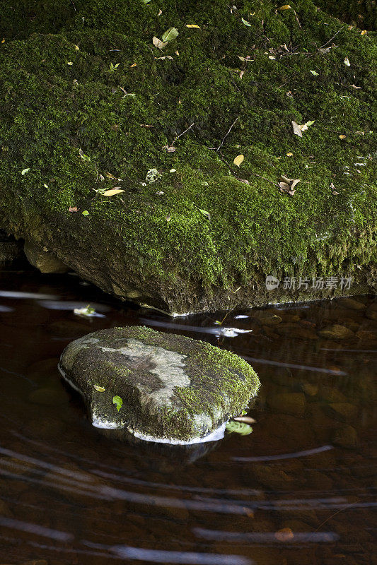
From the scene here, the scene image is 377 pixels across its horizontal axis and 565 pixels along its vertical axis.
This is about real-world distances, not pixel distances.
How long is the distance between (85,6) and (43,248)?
3522 millimetres

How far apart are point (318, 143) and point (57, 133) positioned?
9.61 ft

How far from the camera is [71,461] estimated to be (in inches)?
99.7

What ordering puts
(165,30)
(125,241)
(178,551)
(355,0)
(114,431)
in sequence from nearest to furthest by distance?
(178,551) → (114,431) → (125,241) → (165,30) → (355,0)

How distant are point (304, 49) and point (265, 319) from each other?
12.7 feet

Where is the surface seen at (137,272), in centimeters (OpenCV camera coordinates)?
(-46, -9, 423)

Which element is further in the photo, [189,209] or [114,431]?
[189,209]

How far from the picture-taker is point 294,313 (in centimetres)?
477

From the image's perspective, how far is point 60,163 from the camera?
445 centimetres

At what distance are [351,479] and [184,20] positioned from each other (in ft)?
18.8

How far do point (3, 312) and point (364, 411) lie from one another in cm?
315

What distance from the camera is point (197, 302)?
15.0ft

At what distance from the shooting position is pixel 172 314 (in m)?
4.52

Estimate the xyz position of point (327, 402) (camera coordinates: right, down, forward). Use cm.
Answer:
(97, 84, 331)

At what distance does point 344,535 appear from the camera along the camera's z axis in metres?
2.22

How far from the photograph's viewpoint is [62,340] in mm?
3916

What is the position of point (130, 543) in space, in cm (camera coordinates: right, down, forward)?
(-26, 117, 212)

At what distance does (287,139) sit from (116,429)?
3.90 meters

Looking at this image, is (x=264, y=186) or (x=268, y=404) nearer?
(x=268, y=404)

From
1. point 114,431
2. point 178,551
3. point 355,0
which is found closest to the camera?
point 178,551

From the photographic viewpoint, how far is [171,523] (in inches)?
87.7

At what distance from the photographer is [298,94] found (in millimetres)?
5773

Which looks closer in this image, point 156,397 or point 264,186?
point 156,397
